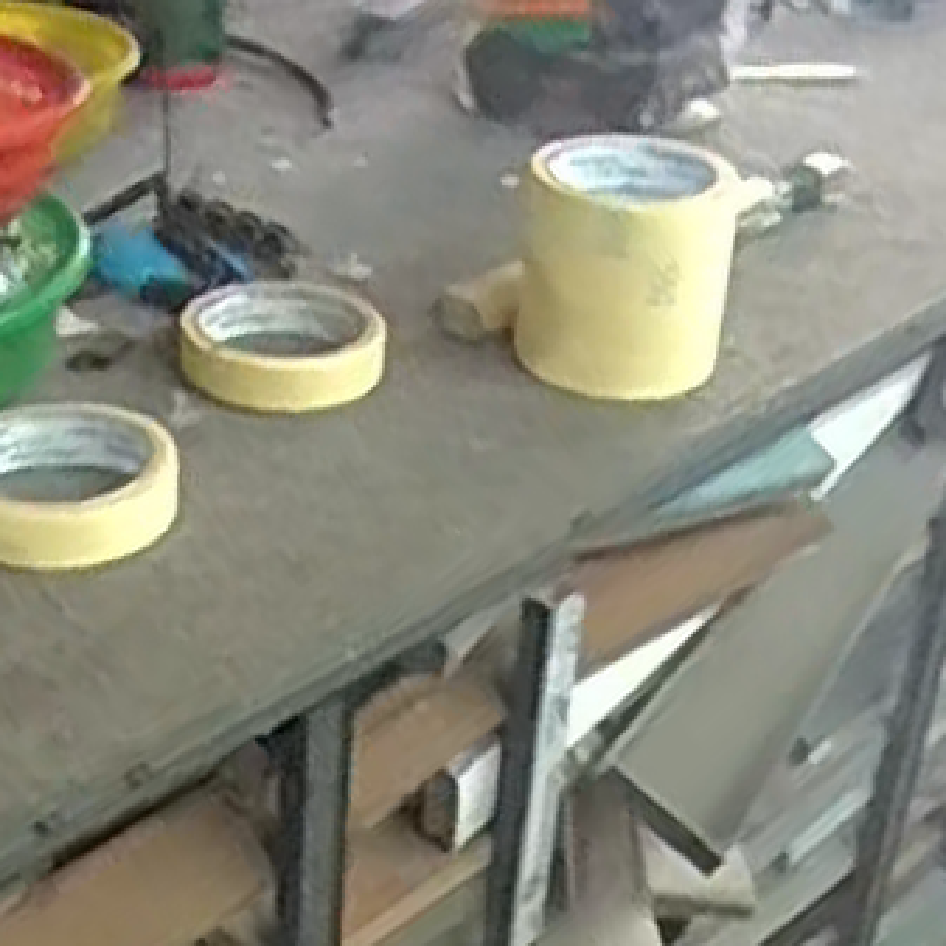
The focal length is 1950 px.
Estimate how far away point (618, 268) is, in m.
0.866
